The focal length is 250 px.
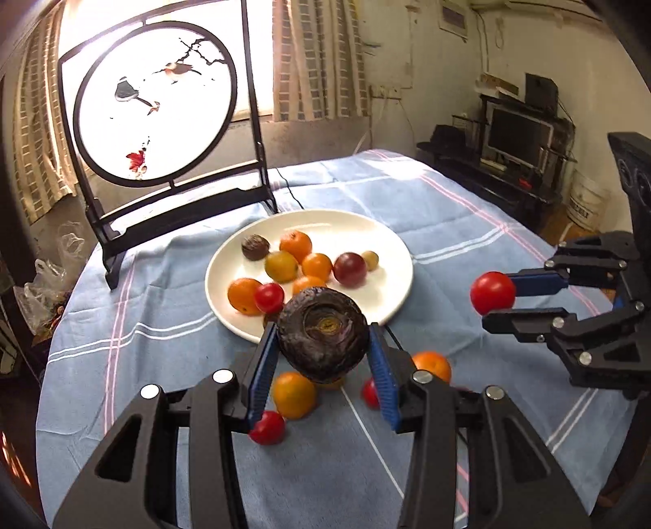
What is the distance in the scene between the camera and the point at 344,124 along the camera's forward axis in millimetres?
1072

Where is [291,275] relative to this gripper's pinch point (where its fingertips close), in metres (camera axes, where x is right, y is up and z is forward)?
(-0.037, 0.025, 0.172)

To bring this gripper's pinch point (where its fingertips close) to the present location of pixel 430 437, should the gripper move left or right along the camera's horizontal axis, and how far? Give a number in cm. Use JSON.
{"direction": "right", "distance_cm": 2.9}

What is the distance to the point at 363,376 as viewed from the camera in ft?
0.719

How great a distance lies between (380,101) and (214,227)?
1.097m

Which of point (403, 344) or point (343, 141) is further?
point (343, 141)

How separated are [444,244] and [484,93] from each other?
1312 mm

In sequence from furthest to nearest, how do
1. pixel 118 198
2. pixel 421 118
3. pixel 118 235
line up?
pixel 421 118
pixel 118 198
pixel 118 235

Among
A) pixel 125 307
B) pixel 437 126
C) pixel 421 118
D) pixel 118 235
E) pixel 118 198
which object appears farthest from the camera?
pixel 421 118

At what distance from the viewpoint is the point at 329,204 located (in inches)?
19.20

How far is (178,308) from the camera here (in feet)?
0.969

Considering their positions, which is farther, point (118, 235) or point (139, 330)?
point (118, 235)

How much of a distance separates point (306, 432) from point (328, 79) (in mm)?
1079

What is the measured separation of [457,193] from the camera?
1.595 ft

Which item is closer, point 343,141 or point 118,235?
point 118,235

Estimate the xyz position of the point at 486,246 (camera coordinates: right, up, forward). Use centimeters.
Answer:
(27.8, 3.6, 35.4)

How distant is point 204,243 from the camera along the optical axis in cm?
41.5

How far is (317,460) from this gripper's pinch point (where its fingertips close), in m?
0.124

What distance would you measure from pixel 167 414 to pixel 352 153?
51.14 inches

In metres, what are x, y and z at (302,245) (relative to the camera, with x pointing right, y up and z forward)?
(-0.026, 0.029, 0.324)

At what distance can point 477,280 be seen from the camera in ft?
0.424

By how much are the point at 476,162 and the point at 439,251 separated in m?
0.971

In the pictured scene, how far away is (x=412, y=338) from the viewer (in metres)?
0.244

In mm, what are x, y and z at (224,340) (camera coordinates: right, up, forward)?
(-105, -79, 248)

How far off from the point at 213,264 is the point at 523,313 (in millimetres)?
328

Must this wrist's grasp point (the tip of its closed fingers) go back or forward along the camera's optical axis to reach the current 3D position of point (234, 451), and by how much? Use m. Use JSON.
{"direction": "forward", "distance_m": 0.031}

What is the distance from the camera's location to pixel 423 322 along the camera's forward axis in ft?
0.845
